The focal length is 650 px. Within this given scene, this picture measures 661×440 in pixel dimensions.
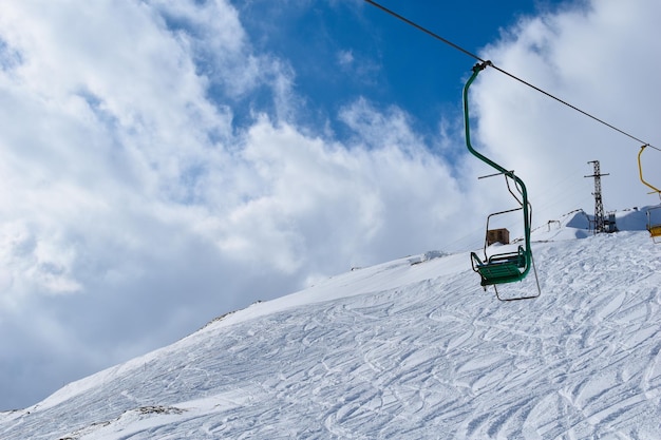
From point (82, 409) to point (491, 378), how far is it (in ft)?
48.5

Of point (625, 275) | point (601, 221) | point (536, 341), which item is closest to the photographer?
point (536, 341)

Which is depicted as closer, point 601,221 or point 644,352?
point 644,352

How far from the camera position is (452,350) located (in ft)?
64.1

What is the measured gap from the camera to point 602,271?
24500 millimetres

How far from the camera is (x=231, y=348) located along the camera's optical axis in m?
25.5

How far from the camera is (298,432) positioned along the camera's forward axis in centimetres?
1512

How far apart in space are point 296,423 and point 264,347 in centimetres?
890

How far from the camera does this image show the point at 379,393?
56.4 feet

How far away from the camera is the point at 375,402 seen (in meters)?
16.5

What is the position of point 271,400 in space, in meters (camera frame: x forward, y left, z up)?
(18.30, 1.66, -5.11)

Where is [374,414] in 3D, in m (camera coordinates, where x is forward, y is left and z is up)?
(15.64, -1.06, -4.70)

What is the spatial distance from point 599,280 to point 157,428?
16200 millimetres

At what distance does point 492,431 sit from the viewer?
13414mm

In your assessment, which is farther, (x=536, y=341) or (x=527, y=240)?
(x=536, y=341)

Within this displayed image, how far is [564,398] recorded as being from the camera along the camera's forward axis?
14.4m

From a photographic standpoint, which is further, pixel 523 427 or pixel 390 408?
pixel 390 408

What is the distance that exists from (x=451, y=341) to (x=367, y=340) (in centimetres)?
344

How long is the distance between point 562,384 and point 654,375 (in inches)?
78.0

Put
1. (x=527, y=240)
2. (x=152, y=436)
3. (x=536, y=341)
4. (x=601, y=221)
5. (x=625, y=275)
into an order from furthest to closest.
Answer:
(x=601, y=221), (x=625, y=275), (x=536, y=341), (x=152, y=436), (x=527, y=240)

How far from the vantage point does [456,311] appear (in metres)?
23.7

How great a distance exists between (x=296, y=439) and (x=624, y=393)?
7.27 metres

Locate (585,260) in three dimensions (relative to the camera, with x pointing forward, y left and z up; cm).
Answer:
(2678, -1057, -166)
